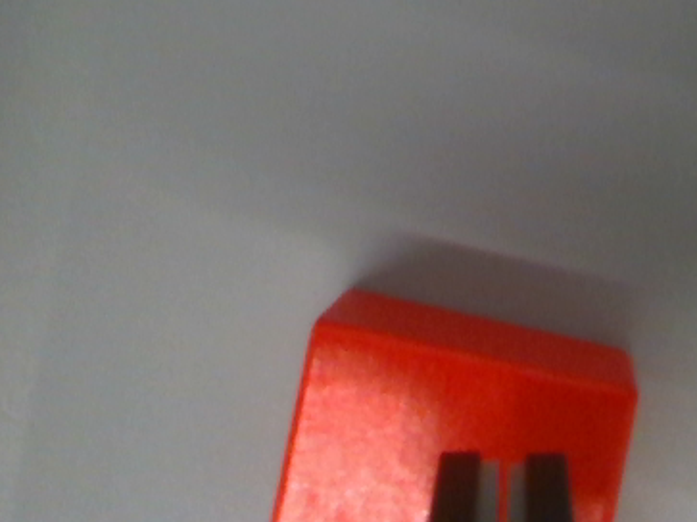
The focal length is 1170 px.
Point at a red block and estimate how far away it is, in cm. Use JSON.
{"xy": [408, 380], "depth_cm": 15.4}
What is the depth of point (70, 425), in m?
0.177
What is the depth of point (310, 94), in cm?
17.2
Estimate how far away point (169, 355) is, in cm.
17.6
